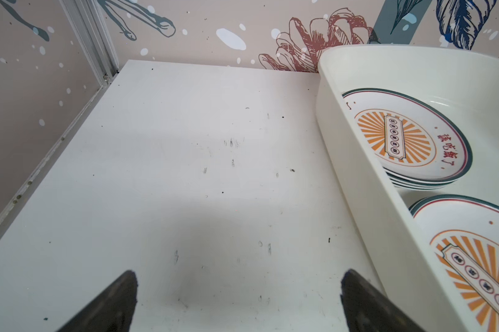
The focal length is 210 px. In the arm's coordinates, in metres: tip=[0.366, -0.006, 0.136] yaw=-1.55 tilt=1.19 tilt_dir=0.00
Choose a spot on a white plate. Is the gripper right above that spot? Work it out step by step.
White plate: pixel (480, 239)
Going straight down, the gripper lands at: (229, 318)
Error right in the picture: about 0.274 m
Error up in the picture: about 0.064 m
Picture right, in the arm's axes = (cos(yaw), sin(yaw)) = (cos(-1.55), sin(-1.55)) = (0.021, -1.000)
Picture up, in the arm's axes = (-sin(yaw), cos(yaw)) = (1.000, 0.021)
Move = error right * picture right + error up * picture up = 0.274 * (0.021, -1.000) + 0.064 * (1.000, 0.021) = (0.070, -0.273) m
New position = tip + move = (0.366, -0.006) + (0.070, -0.273) = (0.436, -0.279) m
Length of the move = sqrt(0.070^2 + (-0.273)^2) = 0.282 m
Lined up (within 0.02 m)? 0.282 >= 0.02, so no
